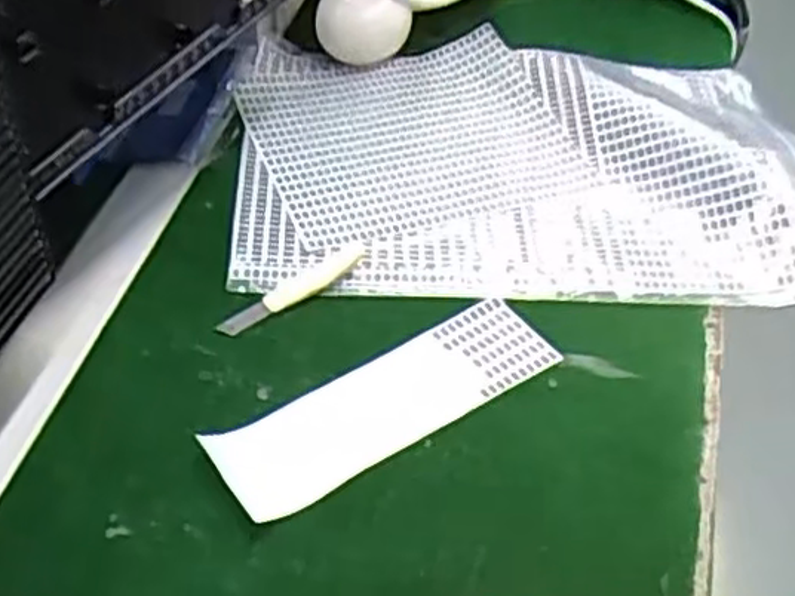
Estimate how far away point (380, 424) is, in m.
0.460
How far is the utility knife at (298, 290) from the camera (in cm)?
50.0
